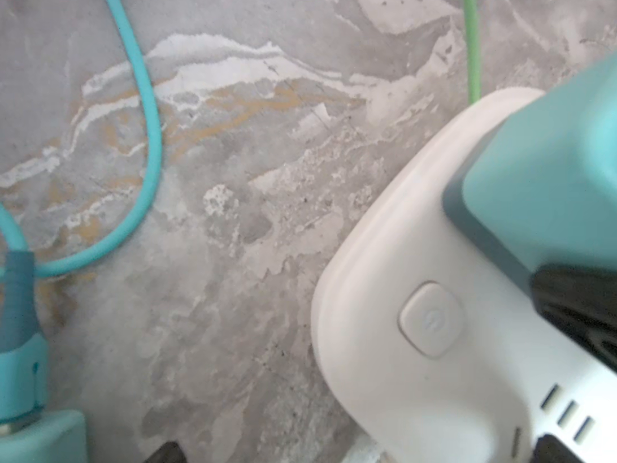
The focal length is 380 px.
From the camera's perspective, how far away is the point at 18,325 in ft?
0.324

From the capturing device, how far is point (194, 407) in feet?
0.374

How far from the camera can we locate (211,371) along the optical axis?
115 millimetres

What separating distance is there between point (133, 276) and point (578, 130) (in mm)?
112

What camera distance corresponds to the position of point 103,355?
4.47 inches

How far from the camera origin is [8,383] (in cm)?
9.4

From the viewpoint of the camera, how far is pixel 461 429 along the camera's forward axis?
0.089m

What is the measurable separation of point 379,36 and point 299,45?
0.028 m

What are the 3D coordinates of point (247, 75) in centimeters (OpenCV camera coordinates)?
(-1.8, -4.5, 12.4)

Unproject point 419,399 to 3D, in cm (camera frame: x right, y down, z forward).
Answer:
(2.7, 3.8, 8.9)

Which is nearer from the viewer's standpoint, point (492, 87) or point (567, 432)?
point (567, 432)

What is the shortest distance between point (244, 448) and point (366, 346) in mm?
53

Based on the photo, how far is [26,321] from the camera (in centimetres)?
10.1

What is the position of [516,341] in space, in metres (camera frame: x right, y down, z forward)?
(0.054, 0.026, 0.091)

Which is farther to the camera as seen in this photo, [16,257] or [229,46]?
[229,46]

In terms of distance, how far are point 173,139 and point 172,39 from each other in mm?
29

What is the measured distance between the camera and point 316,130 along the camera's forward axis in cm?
12.4

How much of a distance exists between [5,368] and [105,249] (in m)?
0.033

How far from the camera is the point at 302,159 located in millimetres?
123

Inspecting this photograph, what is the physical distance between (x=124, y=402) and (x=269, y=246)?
5.6cm

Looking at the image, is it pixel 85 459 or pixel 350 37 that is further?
pixel 350 37
